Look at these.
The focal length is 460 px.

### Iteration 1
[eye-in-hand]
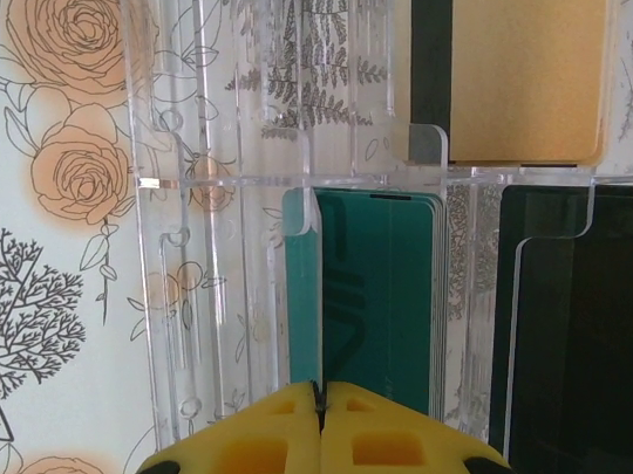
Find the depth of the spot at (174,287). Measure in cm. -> Roughly 15.2 centimetres.
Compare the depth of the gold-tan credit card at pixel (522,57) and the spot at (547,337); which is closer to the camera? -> The nearer one is the gold-tan credit card at pixel (522,57).
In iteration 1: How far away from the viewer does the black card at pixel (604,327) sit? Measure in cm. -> I'd estimate 11.8 centimetres.
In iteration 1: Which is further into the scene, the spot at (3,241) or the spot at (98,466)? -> The spot at (98,466) is further.

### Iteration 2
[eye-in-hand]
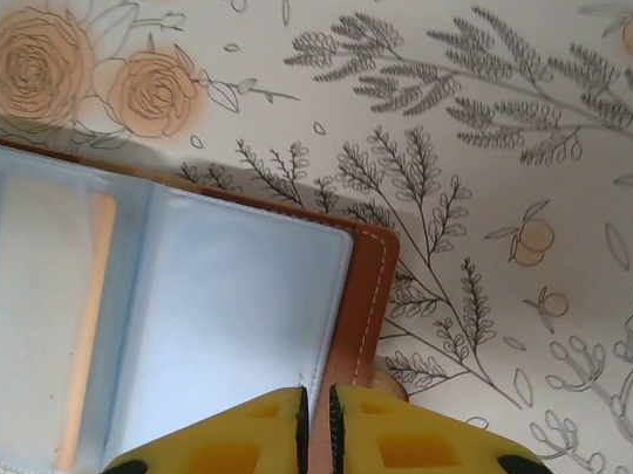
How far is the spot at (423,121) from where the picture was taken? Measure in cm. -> Approximately 13.0 centimetres.
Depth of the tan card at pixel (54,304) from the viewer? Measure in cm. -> Roughly 13.6 centimetres.

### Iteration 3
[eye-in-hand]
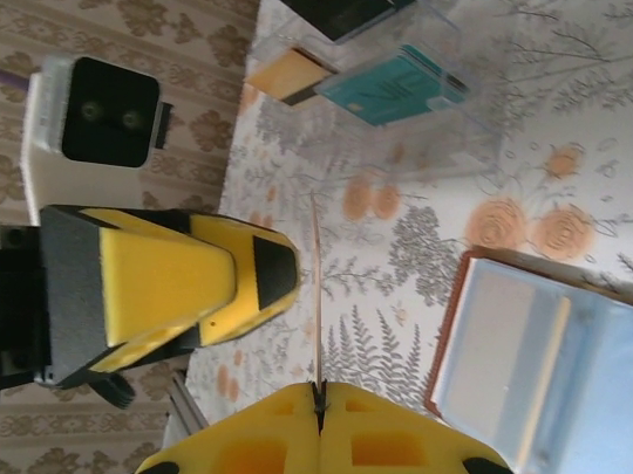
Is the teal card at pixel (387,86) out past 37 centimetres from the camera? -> No.
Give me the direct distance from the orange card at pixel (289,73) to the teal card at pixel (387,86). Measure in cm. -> Just about 9.9 centimetres.
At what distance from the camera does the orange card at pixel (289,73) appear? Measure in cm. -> It's about 35.2 centimetres away.
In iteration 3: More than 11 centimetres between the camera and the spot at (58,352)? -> Yes.
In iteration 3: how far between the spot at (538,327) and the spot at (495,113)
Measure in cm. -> Close to 13.3 centimetres.

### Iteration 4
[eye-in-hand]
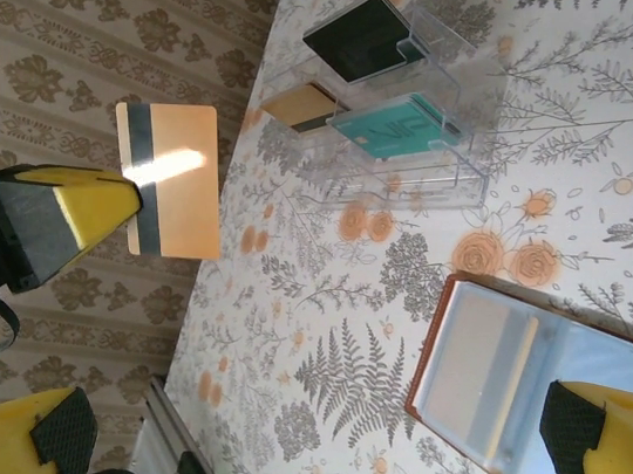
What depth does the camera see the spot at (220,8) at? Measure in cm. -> Around 75.9 centimetres.
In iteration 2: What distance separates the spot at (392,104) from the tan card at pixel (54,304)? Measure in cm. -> About 11.6 centimetres apart.

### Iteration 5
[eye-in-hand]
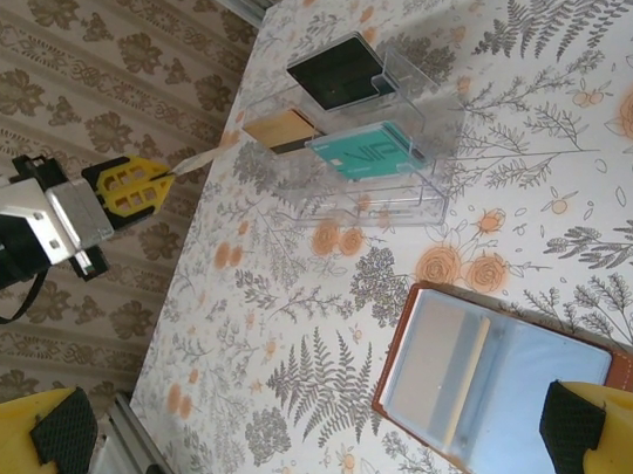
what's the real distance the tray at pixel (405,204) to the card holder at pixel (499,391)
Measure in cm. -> Around 17.5 centimetres, point to point.

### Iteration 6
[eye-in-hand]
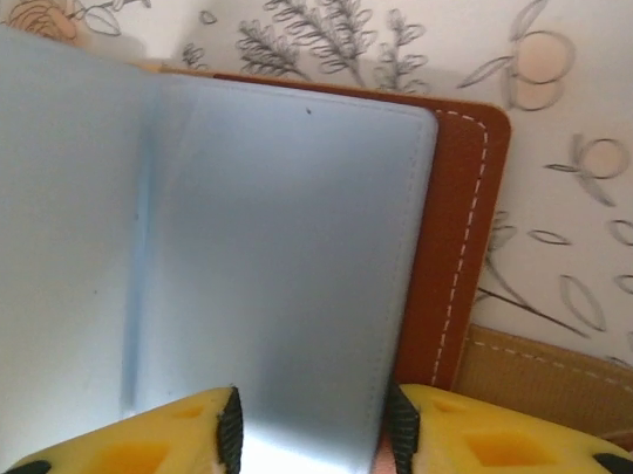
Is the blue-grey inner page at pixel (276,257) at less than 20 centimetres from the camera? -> Yes.
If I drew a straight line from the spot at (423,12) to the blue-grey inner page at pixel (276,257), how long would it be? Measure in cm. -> They're about 5.5 centimetres apart.
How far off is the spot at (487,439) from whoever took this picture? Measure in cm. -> Maybe 7.1 centimetres.
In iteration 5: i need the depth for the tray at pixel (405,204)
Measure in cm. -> About 39.8 centimetres from the camera.
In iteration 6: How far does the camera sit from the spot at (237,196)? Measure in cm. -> Roughly 9.7 centimetres from the viewpoint.
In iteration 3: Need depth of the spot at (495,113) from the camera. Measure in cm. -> Around 28.2 centimetres.
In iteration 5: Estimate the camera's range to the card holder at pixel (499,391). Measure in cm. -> 27.7 centimetres from the camera.
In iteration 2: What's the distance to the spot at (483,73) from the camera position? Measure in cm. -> The camera is 12.7 centimetres from the spot at (483,73).
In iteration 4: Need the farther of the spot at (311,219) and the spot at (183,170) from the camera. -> The spot at (311,219) is further.
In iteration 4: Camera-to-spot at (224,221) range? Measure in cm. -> Estimated at 69.4 centimetres.
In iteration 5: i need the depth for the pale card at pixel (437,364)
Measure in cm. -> 31.4 centimetres or so.
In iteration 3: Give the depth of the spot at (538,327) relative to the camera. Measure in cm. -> Around 22.6 centimetres.
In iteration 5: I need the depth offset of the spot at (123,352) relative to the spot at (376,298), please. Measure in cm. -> Approximately 38.2 centimetres.
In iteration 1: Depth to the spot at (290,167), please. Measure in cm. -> Depth: 16.8 centimetres.
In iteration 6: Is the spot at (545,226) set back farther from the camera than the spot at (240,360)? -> No.
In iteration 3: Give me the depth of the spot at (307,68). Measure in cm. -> It's about 33.5 centimetres away.
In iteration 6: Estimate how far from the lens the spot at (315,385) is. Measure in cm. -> 9.9 centimetres from the camera.
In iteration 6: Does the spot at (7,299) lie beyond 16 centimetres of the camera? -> No.
